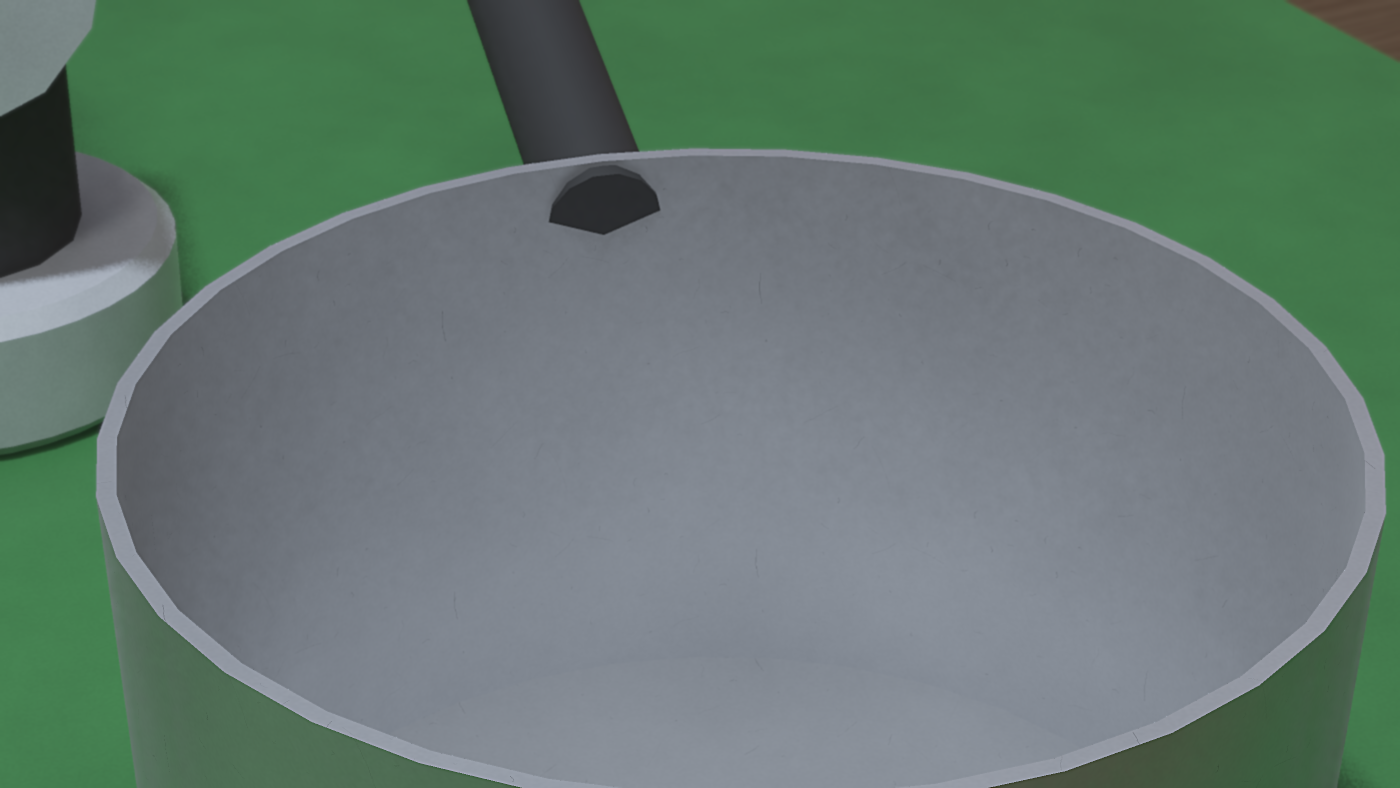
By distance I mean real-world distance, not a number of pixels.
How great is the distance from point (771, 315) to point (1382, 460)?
0.145 m

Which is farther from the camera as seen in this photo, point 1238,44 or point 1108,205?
point 1238,44

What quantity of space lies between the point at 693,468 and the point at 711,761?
0.057 m

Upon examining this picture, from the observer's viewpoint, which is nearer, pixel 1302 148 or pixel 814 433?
pixel 814 433

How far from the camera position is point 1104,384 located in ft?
1.775

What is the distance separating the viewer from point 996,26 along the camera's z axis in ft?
2.957

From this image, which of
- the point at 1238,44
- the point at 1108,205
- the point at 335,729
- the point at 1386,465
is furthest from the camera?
the point at 1238,44

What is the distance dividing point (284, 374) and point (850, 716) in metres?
0.138

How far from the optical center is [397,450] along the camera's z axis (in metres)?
0.553

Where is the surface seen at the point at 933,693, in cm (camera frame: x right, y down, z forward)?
(4.7, 6.0, 59.2)

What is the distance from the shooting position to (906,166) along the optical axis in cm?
54.7

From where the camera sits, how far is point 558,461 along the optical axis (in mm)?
574

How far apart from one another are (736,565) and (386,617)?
72 mm

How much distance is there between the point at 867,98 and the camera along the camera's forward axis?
2.802 ft

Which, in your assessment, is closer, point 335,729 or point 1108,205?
point 335,729

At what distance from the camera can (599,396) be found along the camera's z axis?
570 millimetres

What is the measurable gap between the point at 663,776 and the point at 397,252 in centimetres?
11.4

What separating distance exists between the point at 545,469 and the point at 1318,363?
160 mm

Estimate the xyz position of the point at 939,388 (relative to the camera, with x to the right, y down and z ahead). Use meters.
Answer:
(0.046, -0.001, 0.564)

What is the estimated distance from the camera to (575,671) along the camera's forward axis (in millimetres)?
598

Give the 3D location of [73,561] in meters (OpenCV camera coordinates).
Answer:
(-0.135, 0.036, 0.639)

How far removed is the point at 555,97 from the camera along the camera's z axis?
0.565m

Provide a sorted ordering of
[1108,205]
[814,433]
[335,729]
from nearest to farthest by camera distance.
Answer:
1. [335,729]
2. [814,433]
3. [1108,205]
